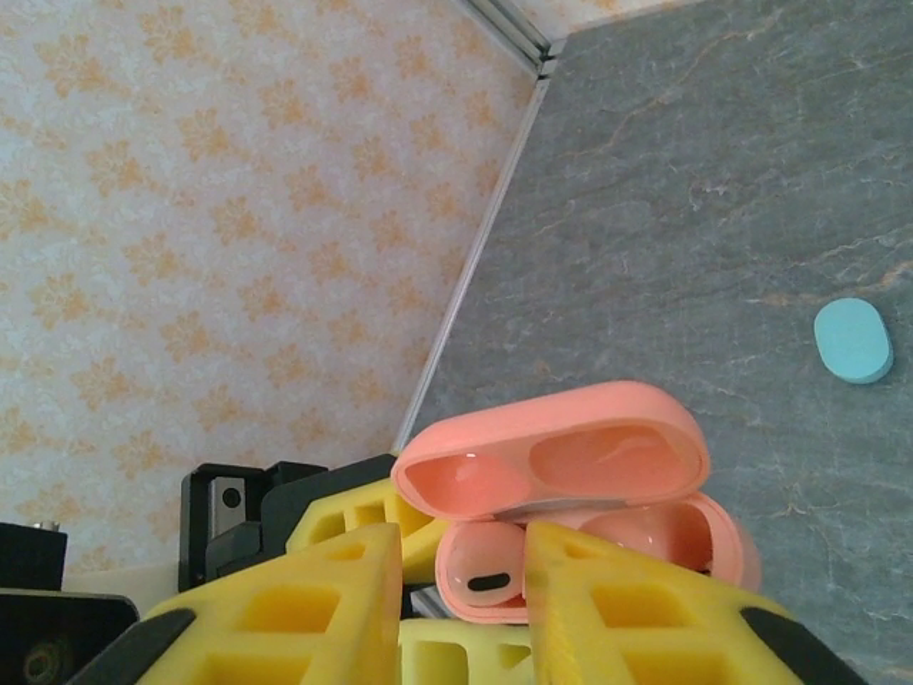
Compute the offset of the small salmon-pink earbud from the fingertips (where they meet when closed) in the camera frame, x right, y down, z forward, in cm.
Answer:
[0.5, 0.9, 1.8]
